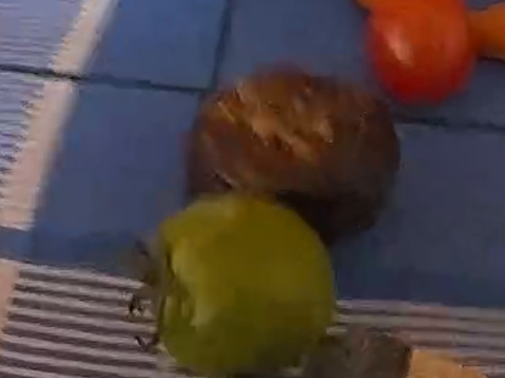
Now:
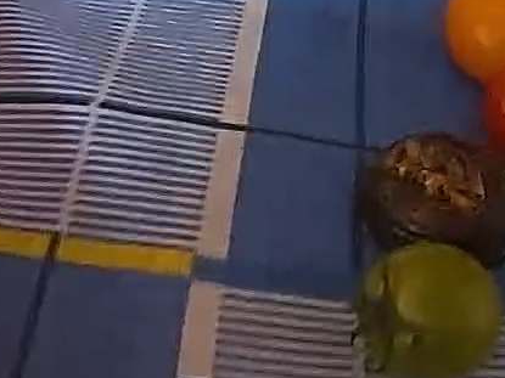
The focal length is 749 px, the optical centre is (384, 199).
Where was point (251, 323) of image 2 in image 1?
[47, 307]
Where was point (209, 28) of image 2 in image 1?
out of view
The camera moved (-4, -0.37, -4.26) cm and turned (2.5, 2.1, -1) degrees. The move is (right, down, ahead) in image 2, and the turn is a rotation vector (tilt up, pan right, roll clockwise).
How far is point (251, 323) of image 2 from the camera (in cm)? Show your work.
In image 1: (47, 307)
Lens distortion: too large to triangulate
Depth by eye: about 17.4 cm
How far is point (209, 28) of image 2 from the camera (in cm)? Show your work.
In image 1: out of view, so can't triangulate
Depth by eye: about 23.5 cm
